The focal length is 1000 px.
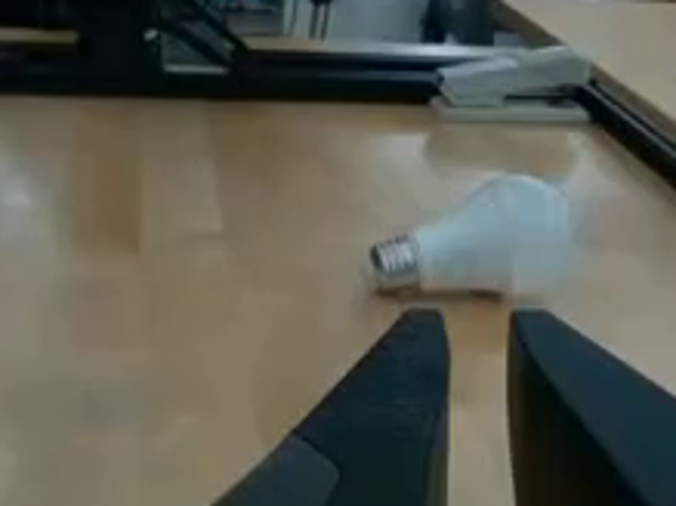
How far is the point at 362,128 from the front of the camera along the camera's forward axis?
0.69m

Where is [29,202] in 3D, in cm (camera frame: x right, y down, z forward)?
(-16.4, -2.8, 54.0)

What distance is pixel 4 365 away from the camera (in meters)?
0.41

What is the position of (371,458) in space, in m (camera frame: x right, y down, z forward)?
(0.002, 0.014, 0.072)

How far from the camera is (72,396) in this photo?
1.280ft

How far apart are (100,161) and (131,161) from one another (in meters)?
0.02

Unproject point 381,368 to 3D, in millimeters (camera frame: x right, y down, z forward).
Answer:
(4, 10, 90)

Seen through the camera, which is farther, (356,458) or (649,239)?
(649,239)

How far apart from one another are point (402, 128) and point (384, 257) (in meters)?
0.23

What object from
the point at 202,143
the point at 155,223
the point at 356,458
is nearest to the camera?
the point at 356,458

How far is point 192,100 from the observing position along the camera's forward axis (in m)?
0.70

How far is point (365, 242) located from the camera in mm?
528

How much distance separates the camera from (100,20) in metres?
0.70

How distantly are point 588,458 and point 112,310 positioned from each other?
0.39 m

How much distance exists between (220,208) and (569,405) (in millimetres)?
477

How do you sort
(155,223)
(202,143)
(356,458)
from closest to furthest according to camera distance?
(356,458)
(155,223)
(202,143)

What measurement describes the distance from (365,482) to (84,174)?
21.01 inches

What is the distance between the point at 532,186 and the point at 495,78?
0.24 m

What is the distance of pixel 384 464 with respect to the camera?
2.81 inches

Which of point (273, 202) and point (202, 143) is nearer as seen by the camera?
point (273, 202)

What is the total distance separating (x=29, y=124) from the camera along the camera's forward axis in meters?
0.64

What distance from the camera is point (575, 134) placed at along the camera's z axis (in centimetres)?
70.7

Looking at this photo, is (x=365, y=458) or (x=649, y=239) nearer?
(x=365, y=458)
